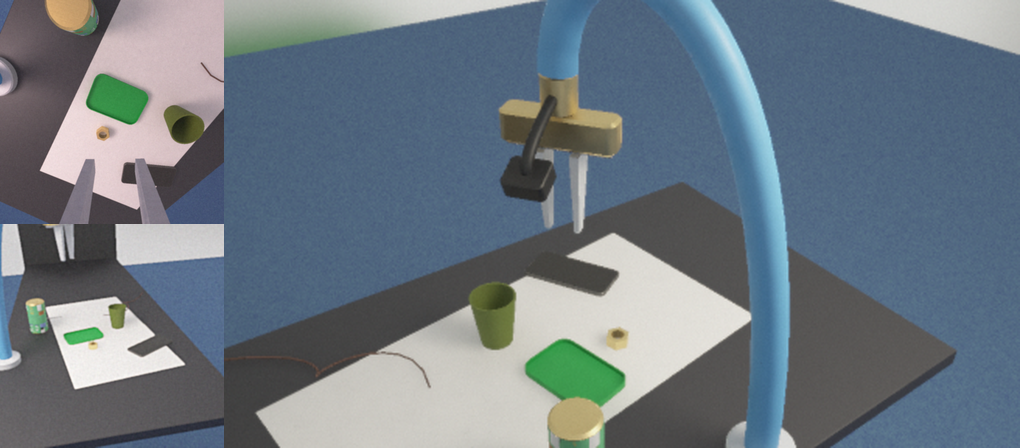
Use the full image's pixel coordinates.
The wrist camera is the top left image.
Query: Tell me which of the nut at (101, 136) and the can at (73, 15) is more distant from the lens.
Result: the nut
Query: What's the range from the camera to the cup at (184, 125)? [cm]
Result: 39.2 centimeters
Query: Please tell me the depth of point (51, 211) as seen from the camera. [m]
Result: 0.554 meters
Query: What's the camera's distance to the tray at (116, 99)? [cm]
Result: 39.9 centimeters
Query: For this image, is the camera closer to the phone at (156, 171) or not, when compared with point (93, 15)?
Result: no
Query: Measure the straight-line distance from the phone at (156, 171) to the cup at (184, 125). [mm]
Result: 170 millimeters
